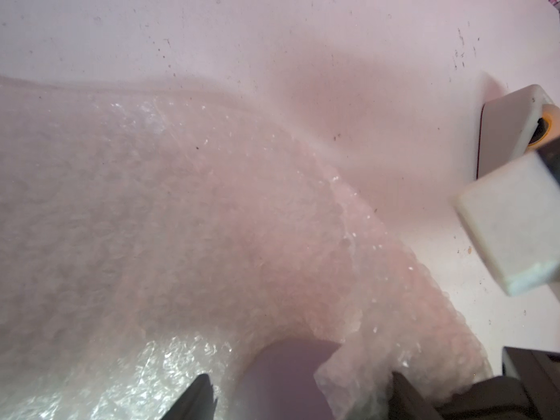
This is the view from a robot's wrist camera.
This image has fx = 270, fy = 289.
Project the fingertip-to-bubble wrap sheet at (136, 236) vector onto the approach axis: how long is it?
Answer: about 2.3 in
To get the tool pointing straight at the bubble wrap sheet, which way do I go and by how much?
Answer: left: 3.1 in, then up: 1.1 in
